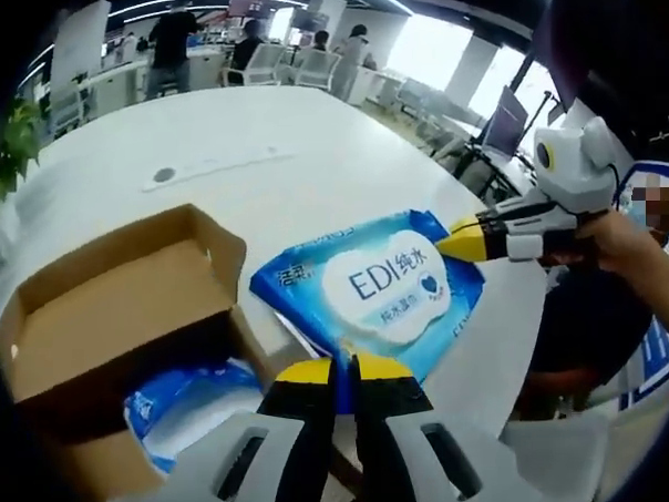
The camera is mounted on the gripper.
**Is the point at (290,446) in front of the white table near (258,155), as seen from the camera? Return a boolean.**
True

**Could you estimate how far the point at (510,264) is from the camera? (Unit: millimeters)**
414 mm

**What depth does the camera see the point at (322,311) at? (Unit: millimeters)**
125 mm

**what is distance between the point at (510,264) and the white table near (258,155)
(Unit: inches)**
22.5 in

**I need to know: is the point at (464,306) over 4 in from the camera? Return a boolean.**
True

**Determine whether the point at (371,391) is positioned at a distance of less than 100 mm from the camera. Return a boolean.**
True

